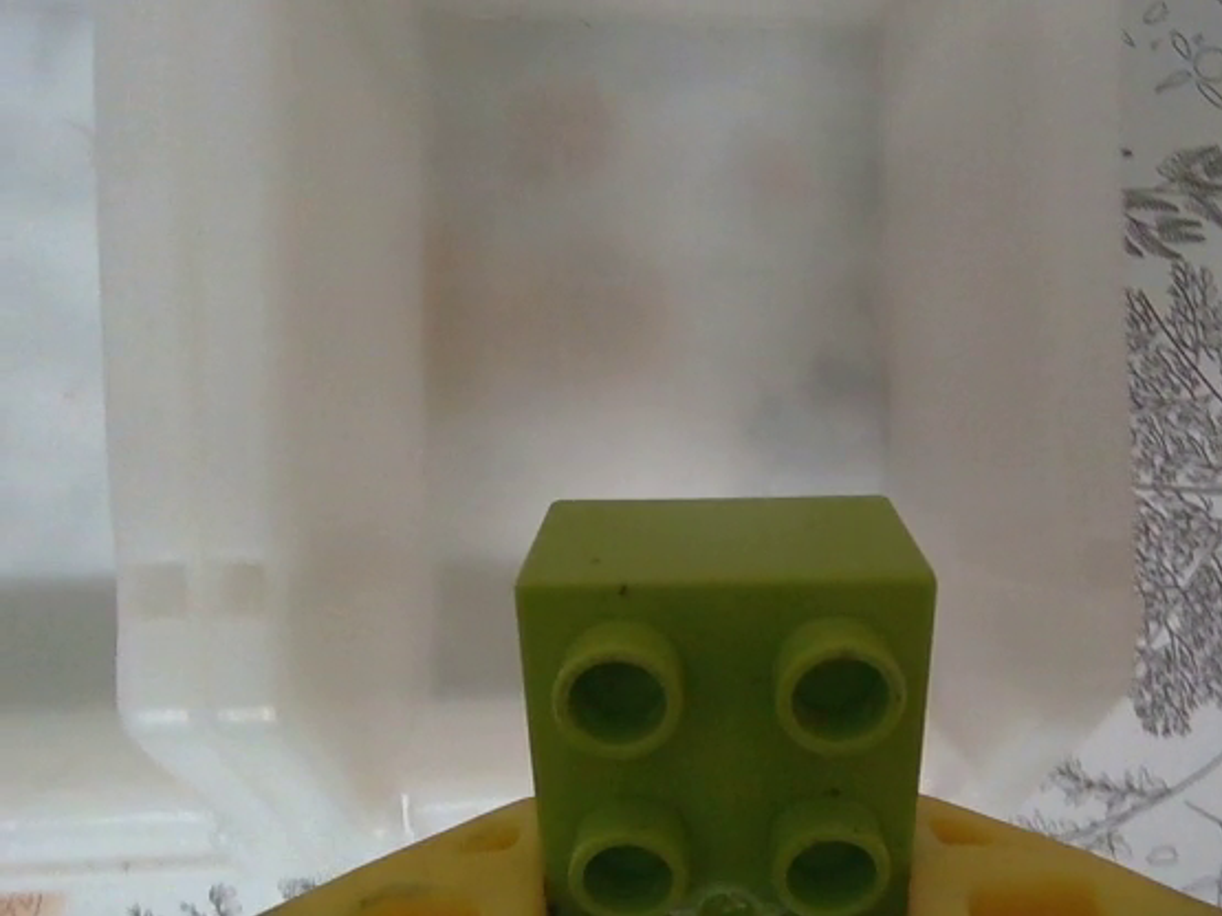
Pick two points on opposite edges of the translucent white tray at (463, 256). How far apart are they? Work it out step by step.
Real size ≈ 13.0 cm
Edges: (108, 429), (1126, 429)
Size in the image = 1126 − 108 = 1018 px
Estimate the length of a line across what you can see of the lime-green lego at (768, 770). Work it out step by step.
Real size ≈ 3.1 cm
Edges: (536, 770), (917, 770)
Size in the image = 917 − 536 = 381 px
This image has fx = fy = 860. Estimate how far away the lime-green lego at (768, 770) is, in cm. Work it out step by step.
Depth = focal length × real size ÷ size in the image = 860 × 3.1 ÷ 381 = 7.0 cm
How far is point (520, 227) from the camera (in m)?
0.18
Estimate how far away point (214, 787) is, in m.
0.12
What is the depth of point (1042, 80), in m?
0.12
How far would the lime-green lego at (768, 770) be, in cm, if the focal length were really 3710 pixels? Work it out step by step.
Depth = focal length × real size ÷ size in the image = 3710 × 3.1 ÷ 381 = 30.2 cm
